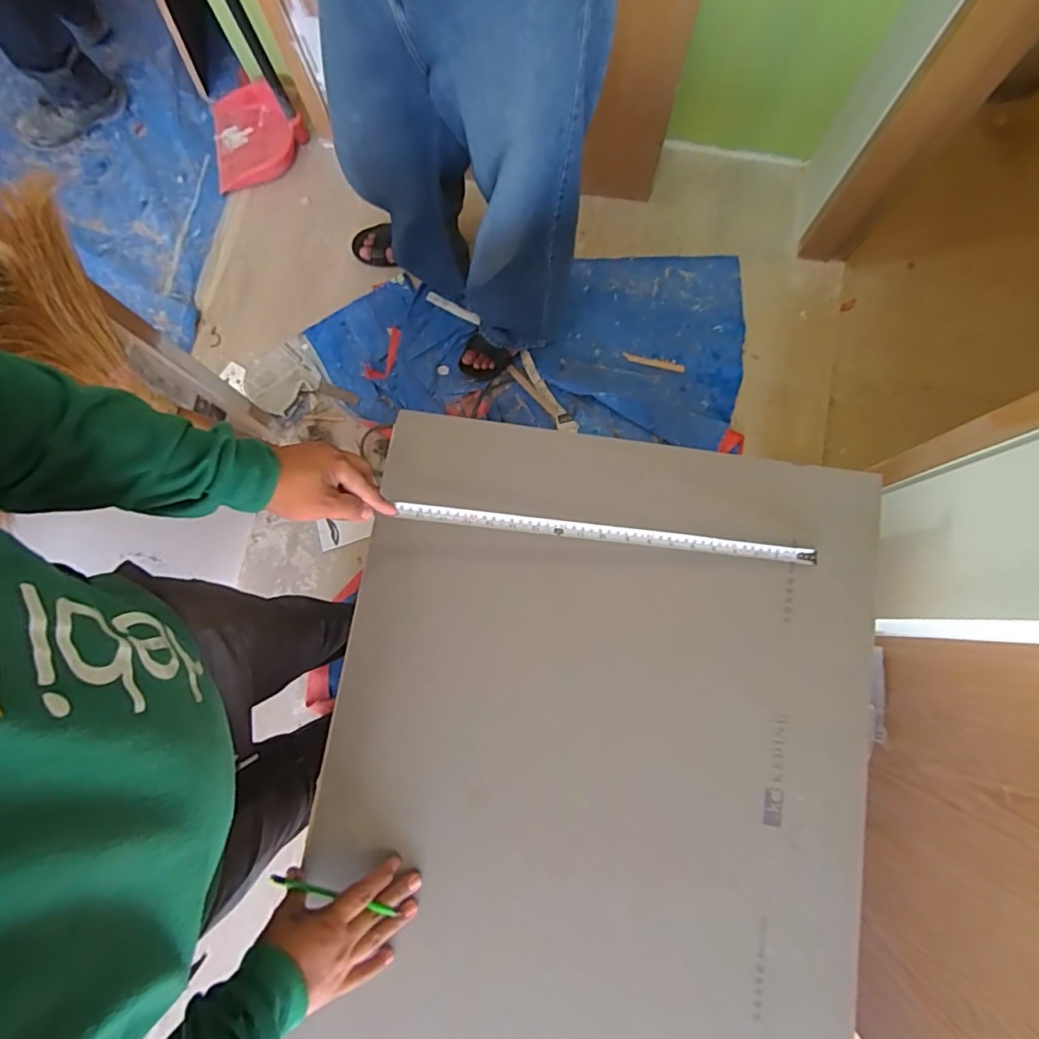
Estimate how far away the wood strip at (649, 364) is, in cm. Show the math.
Endpoints: (622, 356), (685, 369)
Real size ≈ 16.0 cm
Size in the image = √((685 − 622)² + (369 − 356)²) = 64 px
Focal length ≈ 540 px
Depth = focal length × real size ÷ size in the image = 540 × 16.0 ÷ 64 = 135.0 cm
